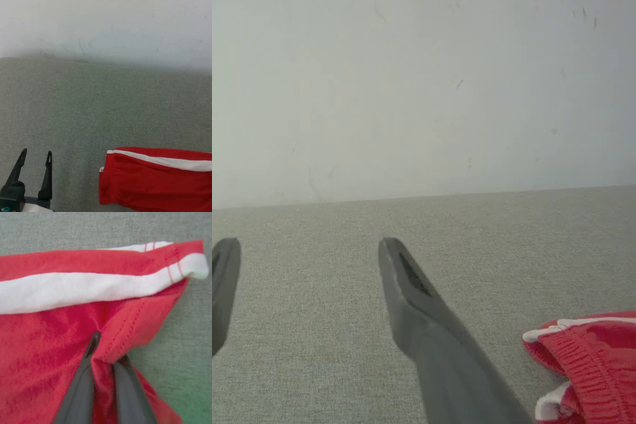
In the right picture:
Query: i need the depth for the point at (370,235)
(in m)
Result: 0.373 meters from the camera.
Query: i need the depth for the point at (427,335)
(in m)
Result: 0.073 meters from the camera.
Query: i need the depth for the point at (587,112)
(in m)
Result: 0.622 meters from the camera.
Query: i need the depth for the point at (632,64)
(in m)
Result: 0.596 meters from the camera.
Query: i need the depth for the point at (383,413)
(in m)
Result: 0.210 meters from the camera.
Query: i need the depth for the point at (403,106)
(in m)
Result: 0.556 meters from the camera.
